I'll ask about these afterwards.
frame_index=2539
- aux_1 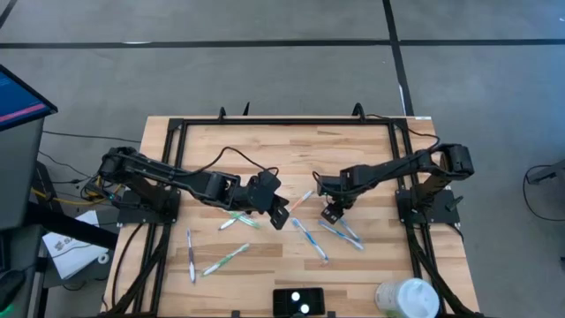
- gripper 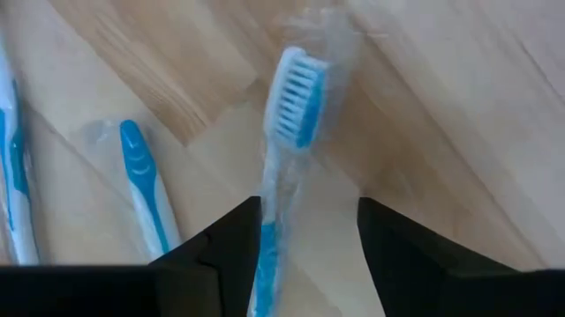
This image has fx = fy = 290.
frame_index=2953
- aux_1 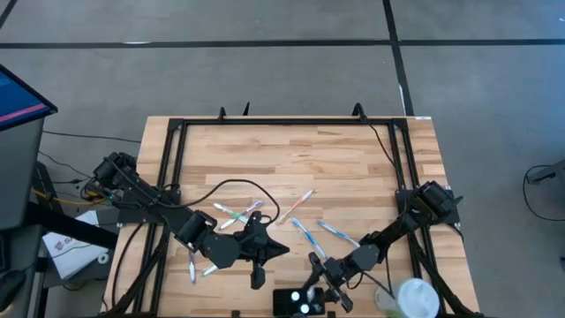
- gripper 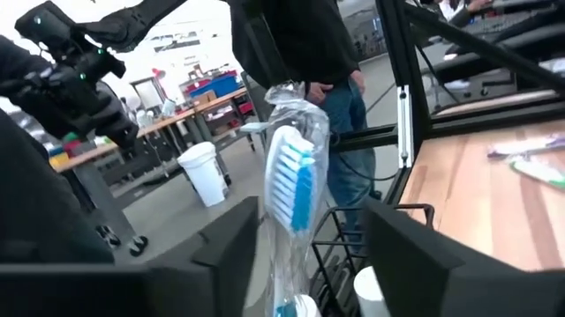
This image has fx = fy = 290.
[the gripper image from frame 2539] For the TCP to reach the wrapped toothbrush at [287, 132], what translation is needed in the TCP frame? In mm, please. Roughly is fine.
Left: 9 millimeters; up: 29 millimeters; forward: 1 millimeter.
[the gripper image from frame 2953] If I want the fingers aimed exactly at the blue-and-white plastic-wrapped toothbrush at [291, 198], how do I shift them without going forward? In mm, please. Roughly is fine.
Left: 8 millimeters; up: 17 millimeters.
